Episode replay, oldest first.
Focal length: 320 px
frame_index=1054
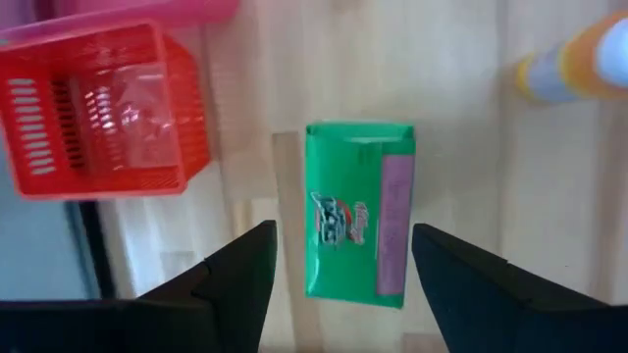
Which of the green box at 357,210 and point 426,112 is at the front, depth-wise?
green box at 357,210
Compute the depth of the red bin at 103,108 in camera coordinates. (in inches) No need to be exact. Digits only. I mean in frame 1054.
11
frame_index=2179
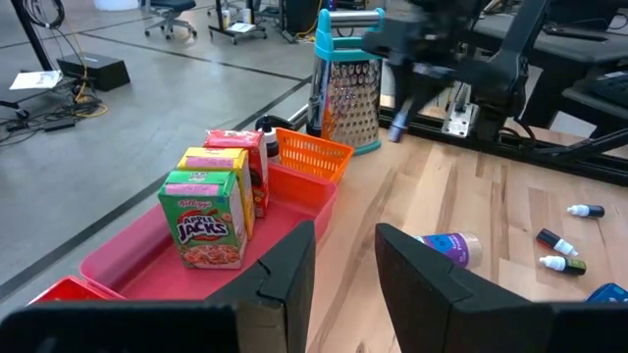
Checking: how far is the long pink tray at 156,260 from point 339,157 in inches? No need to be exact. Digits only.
12
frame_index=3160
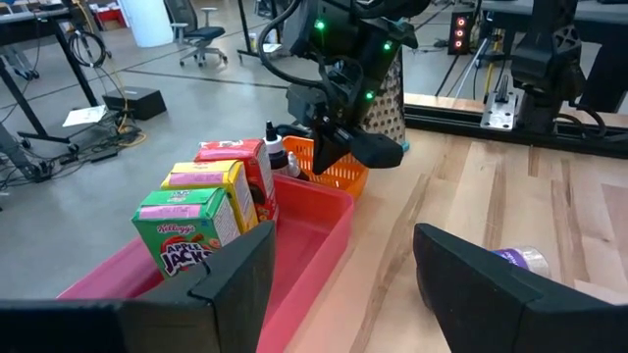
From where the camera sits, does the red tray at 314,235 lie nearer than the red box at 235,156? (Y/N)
N
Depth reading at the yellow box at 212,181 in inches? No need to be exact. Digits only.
12
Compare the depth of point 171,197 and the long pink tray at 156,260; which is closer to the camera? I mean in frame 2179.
point 171,197
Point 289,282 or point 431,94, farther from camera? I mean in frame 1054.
point 289,282
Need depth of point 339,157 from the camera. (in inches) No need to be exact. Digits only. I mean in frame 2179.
21
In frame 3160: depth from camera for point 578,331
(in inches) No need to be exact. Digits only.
2
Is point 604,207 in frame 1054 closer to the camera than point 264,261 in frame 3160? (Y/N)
N
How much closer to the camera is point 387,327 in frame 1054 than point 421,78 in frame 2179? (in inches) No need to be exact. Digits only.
5
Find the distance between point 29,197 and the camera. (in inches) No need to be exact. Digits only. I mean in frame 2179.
69
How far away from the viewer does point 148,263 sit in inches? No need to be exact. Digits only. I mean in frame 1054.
12
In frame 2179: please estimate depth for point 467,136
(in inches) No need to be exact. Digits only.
25
